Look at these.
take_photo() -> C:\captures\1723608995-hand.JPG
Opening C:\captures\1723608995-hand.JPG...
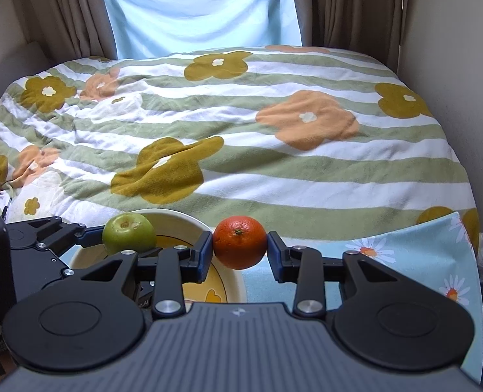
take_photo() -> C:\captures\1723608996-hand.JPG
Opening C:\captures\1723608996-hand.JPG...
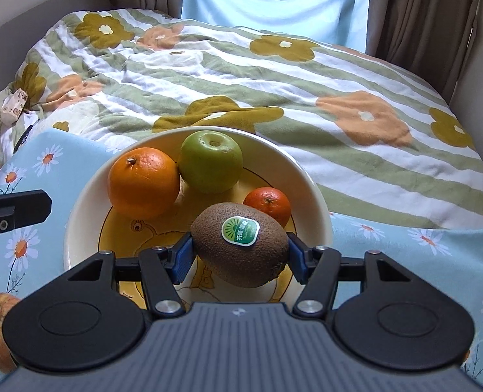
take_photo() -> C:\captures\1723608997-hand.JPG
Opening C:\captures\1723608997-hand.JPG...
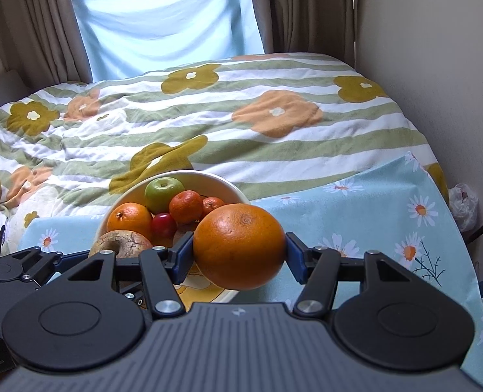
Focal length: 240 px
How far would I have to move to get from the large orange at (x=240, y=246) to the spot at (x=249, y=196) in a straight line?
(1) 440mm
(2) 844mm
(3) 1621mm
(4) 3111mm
1
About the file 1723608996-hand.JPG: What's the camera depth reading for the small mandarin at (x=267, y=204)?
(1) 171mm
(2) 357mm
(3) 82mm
1
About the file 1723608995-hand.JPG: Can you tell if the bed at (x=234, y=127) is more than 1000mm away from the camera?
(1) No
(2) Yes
1
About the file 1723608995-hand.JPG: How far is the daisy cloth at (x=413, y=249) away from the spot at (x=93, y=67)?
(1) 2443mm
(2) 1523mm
2
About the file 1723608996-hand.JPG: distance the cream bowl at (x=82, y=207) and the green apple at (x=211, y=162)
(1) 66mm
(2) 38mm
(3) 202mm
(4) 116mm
4
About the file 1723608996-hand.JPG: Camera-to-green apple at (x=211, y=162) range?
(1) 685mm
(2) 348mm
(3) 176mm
3
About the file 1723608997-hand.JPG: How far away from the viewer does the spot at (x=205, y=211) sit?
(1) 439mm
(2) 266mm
2
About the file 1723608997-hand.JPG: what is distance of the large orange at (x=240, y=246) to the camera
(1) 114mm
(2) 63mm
1
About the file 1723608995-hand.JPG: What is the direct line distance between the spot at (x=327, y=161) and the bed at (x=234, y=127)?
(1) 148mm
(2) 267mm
2
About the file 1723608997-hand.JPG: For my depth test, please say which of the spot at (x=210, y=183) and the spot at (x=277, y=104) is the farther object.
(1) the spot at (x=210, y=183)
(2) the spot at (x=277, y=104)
2
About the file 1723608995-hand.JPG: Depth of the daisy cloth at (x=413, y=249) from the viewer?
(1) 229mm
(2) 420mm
1
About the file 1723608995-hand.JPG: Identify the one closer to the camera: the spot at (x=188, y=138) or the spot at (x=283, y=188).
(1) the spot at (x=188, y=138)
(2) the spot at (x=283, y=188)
2
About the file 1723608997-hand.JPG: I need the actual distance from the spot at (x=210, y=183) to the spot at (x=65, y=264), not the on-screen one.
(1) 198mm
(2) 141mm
1
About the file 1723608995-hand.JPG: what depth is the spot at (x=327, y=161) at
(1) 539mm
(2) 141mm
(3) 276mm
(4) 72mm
1
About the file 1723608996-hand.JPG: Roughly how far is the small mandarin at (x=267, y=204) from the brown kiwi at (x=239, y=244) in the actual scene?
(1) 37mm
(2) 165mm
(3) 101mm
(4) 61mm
4
